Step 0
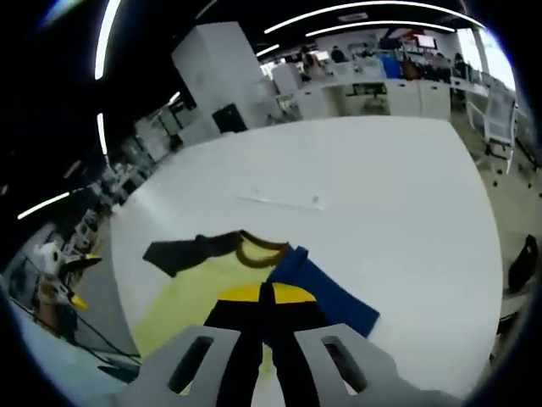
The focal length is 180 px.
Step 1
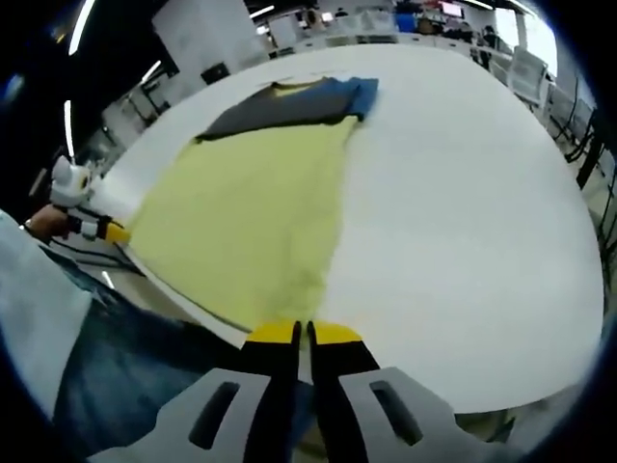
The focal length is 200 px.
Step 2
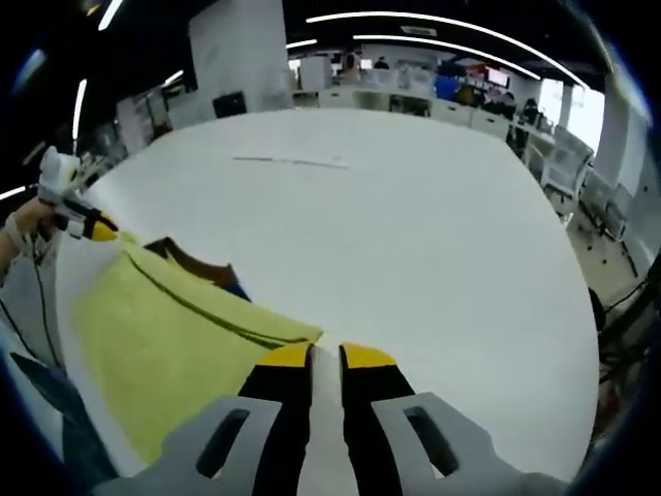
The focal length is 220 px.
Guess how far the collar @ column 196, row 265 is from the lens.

0.22 m

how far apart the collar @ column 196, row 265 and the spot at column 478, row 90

2.51 m

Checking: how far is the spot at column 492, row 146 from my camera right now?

0.50 m

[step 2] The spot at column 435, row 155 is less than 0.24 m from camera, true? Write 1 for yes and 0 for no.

0

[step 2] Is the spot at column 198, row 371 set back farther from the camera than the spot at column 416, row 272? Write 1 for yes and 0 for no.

0

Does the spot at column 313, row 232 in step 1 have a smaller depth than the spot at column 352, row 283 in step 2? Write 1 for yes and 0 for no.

1

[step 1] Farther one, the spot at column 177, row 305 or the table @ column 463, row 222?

The spot at column 177, row 305

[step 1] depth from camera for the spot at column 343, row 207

0.16 m

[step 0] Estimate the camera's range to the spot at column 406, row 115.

1.36 m

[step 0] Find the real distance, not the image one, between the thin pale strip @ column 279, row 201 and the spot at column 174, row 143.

6.24 m

